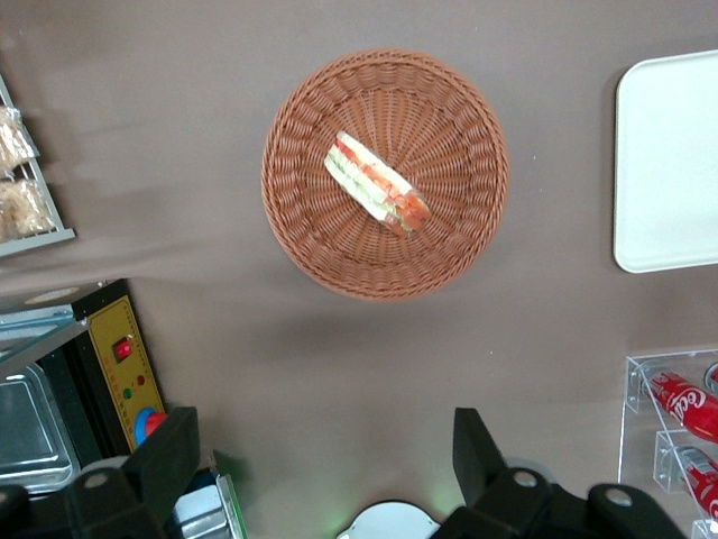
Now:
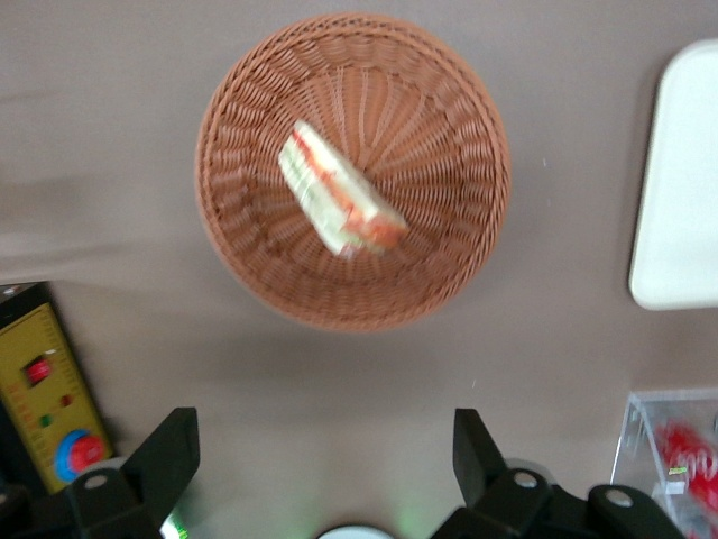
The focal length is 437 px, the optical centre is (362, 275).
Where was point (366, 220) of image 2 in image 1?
[402, 194]
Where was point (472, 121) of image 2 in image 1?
[476, 125]
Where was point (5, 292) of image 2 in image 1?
[97, 284]
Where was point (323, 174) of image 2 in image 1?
[365, 166]
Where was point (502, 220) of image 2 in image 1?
[505, 200]
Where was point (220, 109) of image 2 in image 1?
[282, 123]
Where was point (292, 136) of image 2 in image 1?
[334, 144]
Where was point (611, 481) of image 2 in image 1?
[621, 441]
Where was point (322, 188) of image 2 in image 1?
[365, 175]
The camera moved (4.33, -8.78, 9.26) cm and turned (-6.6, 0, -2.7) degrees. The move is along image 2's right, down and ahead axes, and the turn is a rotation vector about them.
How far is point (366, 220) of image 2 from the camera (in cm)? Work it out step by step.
In image 1: (402, 194)
Lens distortion: small
Without the rotation = (402, 194) rotated by (6.6, 0, 2.7) degrees = (408, 143)
Shift in y = 143 - 220 = -77 px
Pixels from centre = 143 - 275 = -132 px
Depth = (focal length * move down - pixels from centre * move ahead) / shift = (437 * (-8.78) - (-132) * 9.26) / (-77) = (-3836.86 - (-1222.32)) / (-77) = -2614.54 / (-77) = 34.0 cm
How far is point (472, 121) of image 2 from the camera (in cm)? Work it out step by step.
In image 1: (476, 125)
Lens distortion: small
Without the rotation = (476, 125) rotated by (6.6, 0, 2.7) degrees = (490, 72)
Shift in y = 72 - 121 = -49 px
Pixels from centre = 72 - 275 = -203 px
Depth = (focal length * move down - pixels from centre * move ahead) / shift = (437 * (-8.78) - (-203) * 9.26) / (-49) = (-3836.86 - (-1879.78)) / (-49) = -1957.08 / (-49) = 39.9 cm
